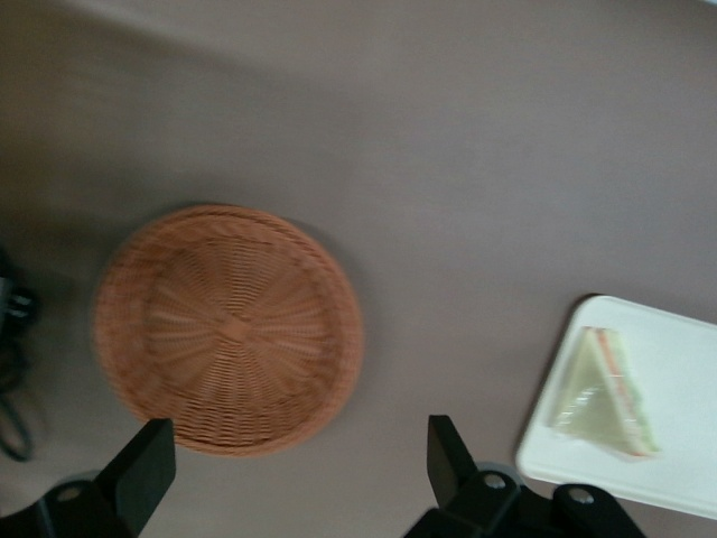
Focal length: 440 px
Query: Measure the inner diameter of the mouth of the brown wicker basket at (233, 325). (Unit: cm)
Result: 28
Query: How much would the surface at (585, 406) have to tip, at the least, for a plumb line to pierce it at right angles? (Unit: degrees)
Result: 0
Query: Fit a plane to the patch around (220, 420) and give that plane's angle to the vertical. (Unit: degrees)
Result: 46
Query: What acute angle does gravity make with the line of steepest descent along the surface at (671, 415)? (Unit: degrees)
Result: 90
